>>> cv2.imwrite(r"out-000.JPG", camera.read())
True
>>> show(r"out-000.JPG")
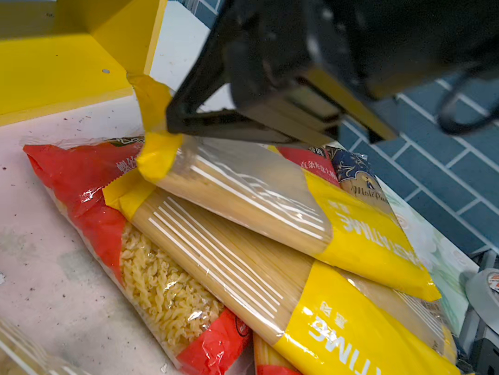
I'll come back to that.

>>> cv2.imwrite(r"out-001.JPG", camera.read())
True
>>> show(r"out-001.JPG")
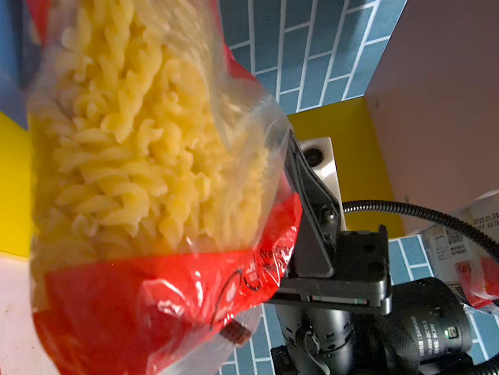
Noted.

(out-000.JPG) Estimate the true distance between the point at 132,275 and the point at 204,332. 63 millimeters
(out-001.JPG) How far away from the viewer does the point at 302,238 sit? 179 millimeters
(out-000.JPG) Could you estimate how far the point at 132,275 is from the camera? 208 millimeters
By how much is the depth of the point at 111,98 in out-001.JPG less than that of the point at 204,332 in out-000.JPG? 134 millimeters
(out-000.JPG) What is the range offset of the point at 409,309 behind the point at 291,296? 69 millimeters
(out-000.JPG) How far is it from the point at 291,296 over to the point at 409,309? 129 millimeters
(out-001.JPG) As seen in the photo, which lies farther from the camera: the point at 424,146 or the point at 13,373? The point at 424,146
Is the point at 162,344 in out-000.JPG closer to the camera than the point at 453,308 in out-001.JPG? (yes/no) Yes
